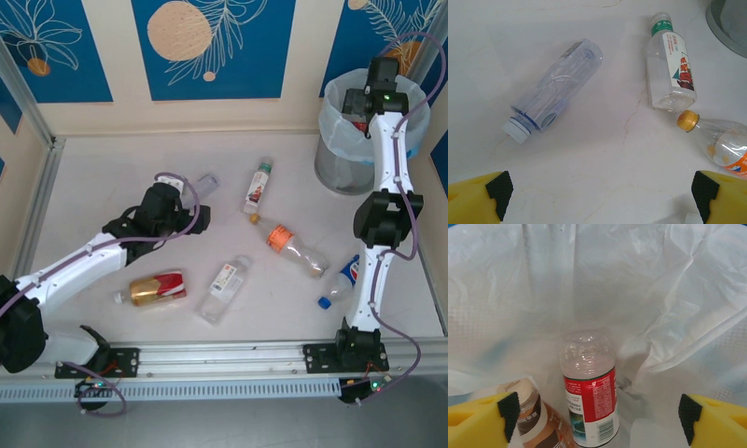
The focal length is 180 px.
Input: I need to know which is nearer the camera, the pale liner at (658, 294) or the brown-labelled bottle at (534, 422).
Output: The pale liner is nearer the lens.
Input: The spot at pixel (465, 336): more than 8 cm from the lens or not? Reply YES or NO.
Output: YES
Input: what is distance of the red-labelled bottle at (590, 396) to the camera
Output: Approximately 19.5 cm.
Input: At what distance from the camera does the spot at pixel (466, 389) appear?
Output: Approximately 11.7 cm.
